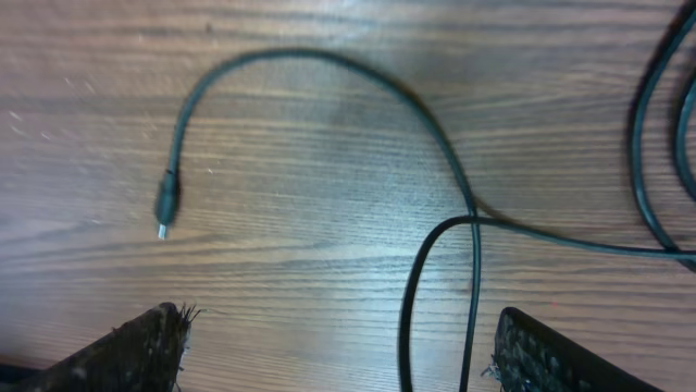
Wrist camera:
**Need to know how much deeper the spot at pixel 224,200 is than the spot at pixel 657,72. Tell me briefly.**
Estimated 3.1 inches.

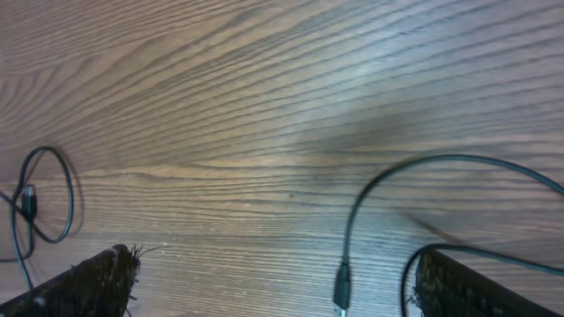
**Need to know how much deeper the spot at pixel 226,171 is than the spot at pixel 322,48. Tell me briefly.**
Estimated 1.8 inches.

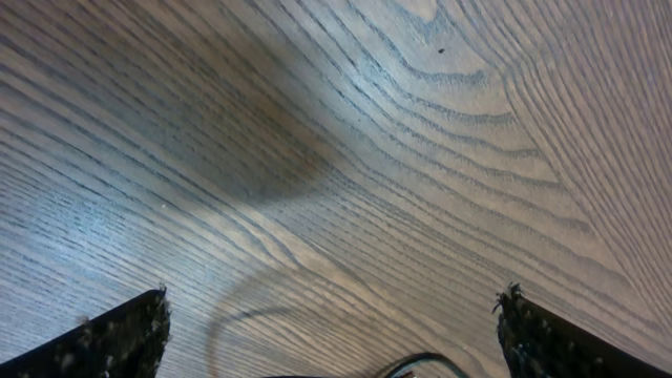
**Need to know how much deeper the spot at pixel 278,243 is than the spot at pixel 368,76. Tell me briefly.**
Estimated 1.1 inches.

